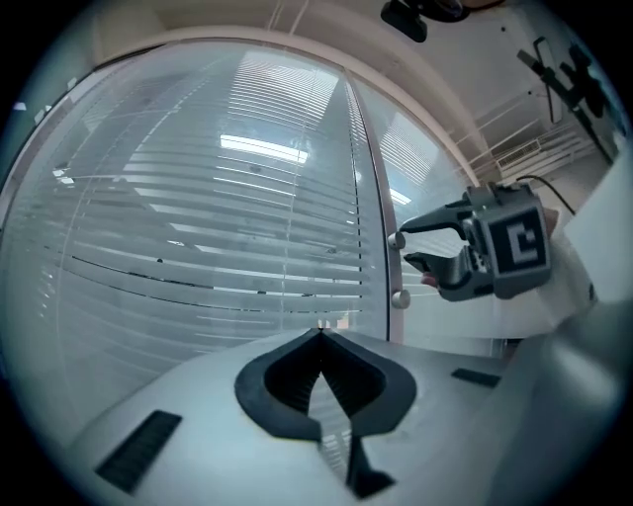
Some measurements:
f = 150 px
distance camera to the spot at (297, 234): 0.201 m.
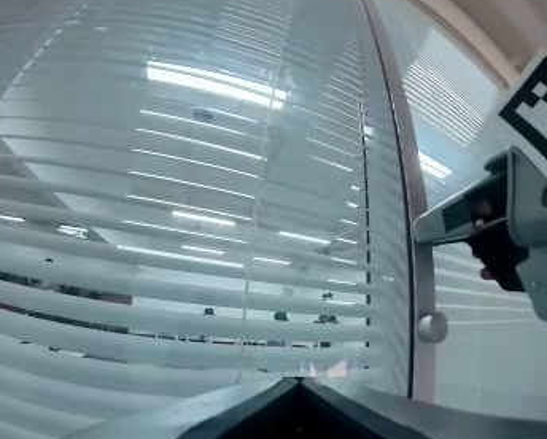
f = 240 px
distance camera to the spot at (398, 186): 0.254 m.
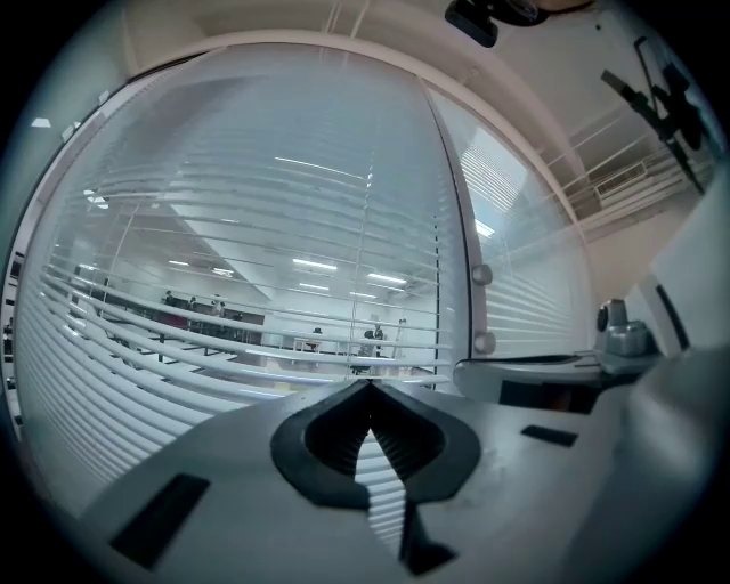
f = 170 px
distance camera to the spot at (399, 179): 0.250 m.
